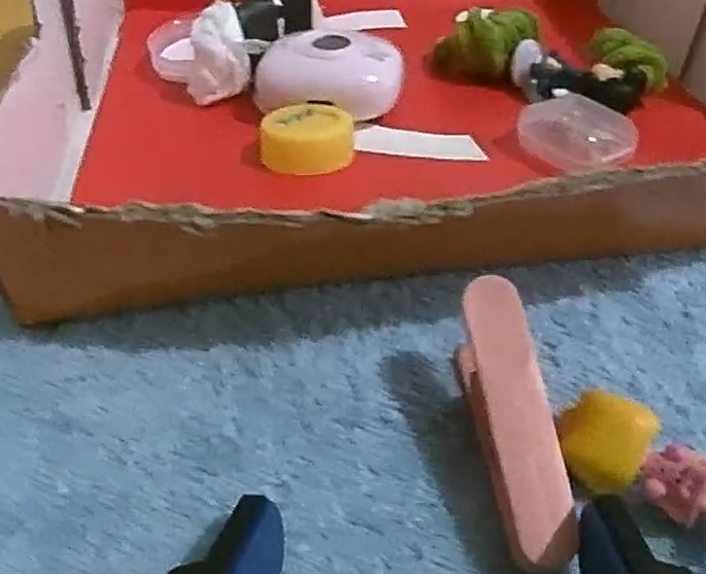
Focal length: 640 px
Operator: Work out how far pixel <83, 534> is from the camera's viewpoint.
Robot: 12.0 cm
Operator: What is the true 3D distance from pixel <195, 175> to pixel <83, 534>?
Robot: 11.5 cm
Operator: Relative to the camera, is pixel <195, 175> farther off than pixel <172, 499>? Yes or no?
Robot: yes
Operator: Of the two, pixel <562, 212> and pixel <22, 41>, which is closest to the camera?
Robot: pixel <562, 212>
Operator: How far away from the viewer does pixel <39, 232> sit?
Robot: 12.8 cm
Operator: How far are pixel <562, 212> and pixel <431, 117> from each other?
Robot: 9.3 cm
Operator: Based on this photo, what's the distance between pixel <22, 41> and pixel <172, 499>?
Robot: 29.1 cm
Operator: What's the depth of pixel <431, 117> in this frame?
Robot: 22.5 cm
